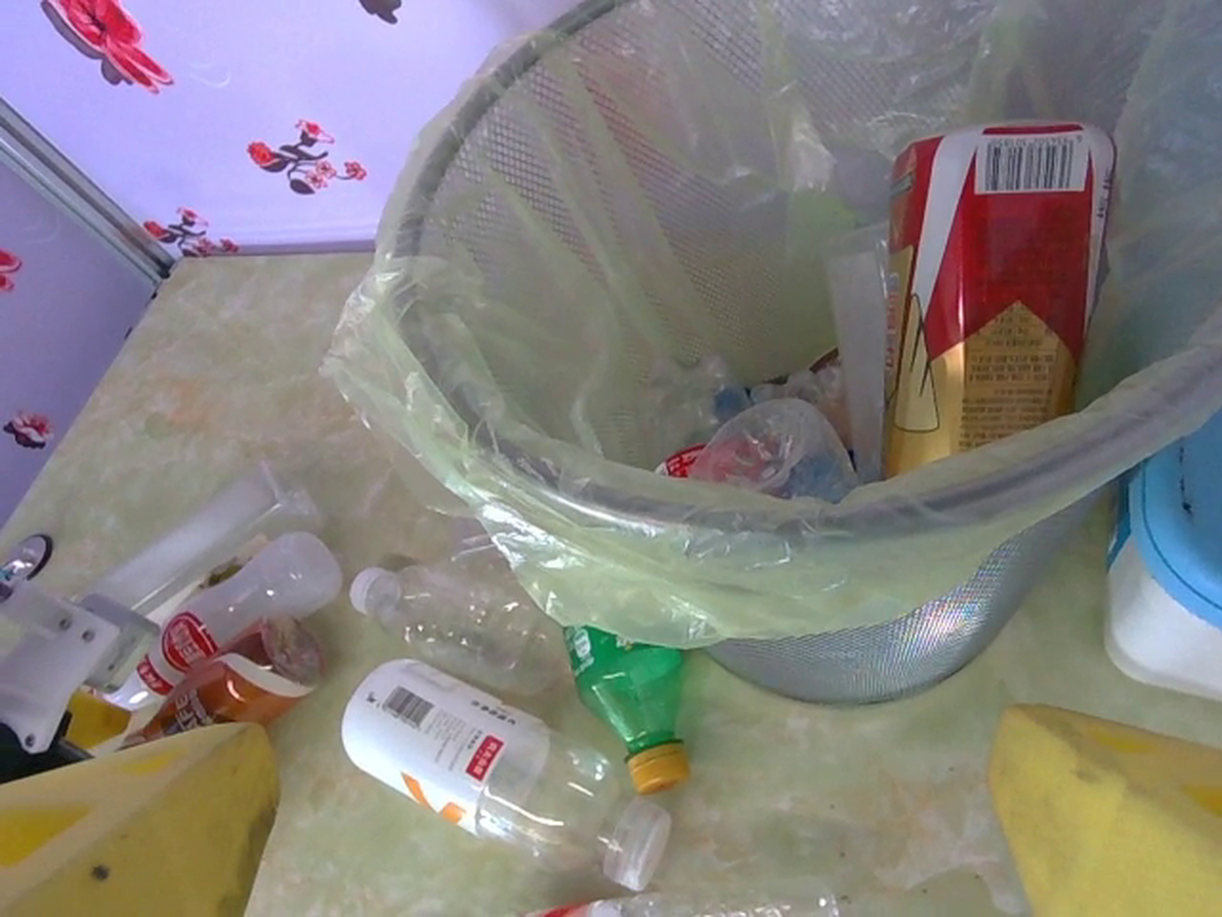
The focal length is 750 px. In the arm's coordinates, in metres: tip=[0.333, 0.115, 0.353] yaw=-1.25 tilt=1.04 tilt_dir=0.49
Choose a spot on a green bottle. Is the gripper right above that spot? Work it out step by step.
Green bottle: pixel (640, 692)
Where the gripper would land: (827, 893)
Error right in the image ≈ -0.078 m
Error up in the image ≈ 0.092 m
Image right, in the arm's axes = (cos(yaw), sin(yaw)) = (cos(-1.25), sin(-1.25)) = (0.315, -0.949)
Image up, in the arm's axes = (-sin(yaw), cos(yaw)) = (0.949, 0.315)
Move = error right × image right + error up × image up = -0.078 × (0.315, -0.949) + 0.092 × (0.949, 0.315) = (0.063, 0.103) m
Goal = tip + move = (0.333, 0.115) + (0.063, 0.103) = (0.396, 0.218) m
Distance to move = √(0.063² + 0.103²) = 0.121 m
Lined up (within 0.02 m)? 0.121 ≥ 0.02, so no
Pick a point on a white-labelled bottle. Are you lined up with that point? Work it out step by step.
White-labelled bottle: pixel (487, 761)
Where the gripper would land: (827, 893)
Error right in the image ≈ -0.155 m
Error up in the image ≈ 0.060 m
Image right, in the arm's axes = (cos(yaw), sin(yaw)) = (cos(-1.25), sin(-1.25)) = (0.315, -0.949)
Image up, in the arm's axes = (-sin(yaw), cos(yaw)) = (0.949, 0.315)
Move = error right × image right + error up × image up = -0.155 × (0.315, -0.949) + 0.060 × (0.949, 0.315) = (0.008, 0.166) m
Goal = tip + move = (0.333, 0.115) + (0.008, 0.166) = (0.341, 0.281) m
Distance to move = √(0.008² + 0.166²) = 0.166 m
Lined up (within 0.02 m)? 0.166 ≥ 0.02, so no
